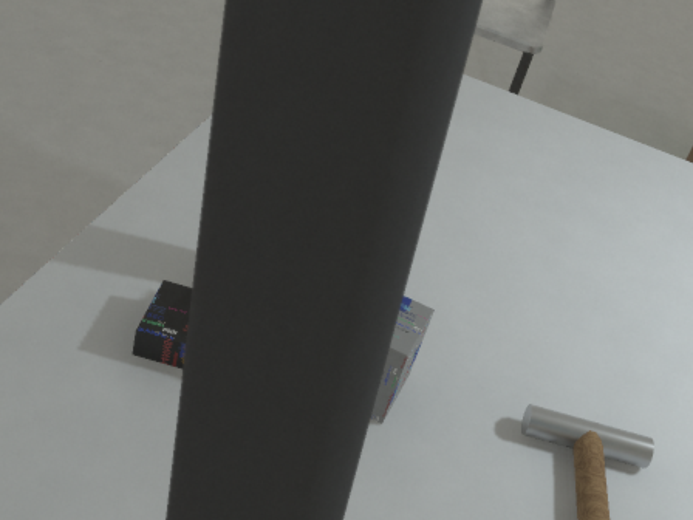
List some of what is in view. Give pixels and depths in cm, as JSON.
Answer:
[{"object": "hammer", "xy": [591, 483], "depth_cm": 73.6}]

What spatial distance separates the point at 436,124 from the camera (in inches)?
9.79

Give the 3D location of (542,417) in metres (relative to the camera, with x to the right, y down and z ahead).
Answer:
(0.165, 0.132, 0.780)

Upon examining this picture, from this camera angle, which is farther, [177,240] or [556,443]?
[177,240]

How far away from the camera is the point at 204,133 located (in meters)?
1.040

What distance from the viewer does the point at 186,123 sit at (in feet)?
8.433

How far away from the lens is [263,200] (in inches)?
9.86

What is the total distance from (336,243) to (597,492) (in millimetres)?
548

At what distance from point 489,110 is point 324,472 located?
0.996m

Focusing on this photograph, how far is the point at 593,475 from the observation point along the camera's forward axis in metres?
0.742

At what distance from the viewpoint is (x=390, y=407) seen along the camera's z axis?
77.7 centimetres

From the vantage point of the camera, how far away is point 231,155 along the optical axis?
253mm

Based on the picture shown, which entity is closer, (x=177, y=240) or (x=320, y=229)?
(x=320, y=229)

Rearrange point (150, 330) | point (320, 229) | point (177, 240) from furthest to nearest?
1. point (177, 240)
2. point (150, 330)
3. point (320, 229)

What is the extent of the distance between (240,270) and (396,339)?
473 mm

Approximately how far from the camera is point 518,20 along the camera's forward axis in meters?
2.507

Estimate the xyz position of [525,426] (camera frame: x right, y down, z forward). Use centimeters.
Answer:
(15.2, 14.2, 78.9)

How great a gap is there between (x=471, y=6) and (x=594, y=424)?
0.618 m
